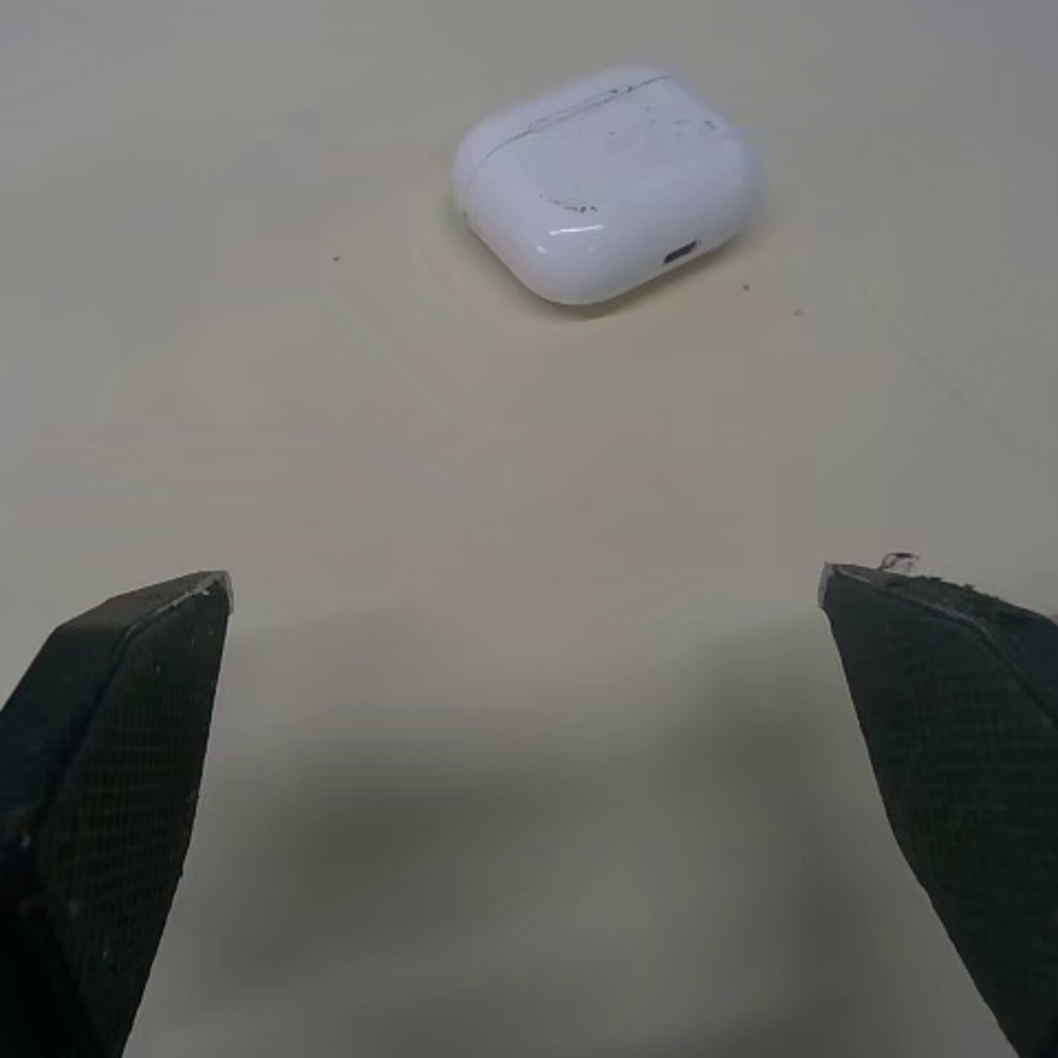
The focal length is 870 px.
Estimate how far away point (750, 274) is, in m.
0.167
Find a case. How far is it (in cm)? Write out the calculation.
Location: (611, 177)
Endpoints: (481, 242), (729, 123)
Apparent span = sqrt((729 - 481)^2 + (242 - 123)^2) = 275 px
Physical span ≈ 4.9 cm
Depth = focal length * physical span / apparent span = 870 * 4.9 / 275 = 15.5 cm
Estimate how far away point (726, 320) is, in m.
0.161
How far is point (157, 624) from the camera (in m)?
0.079
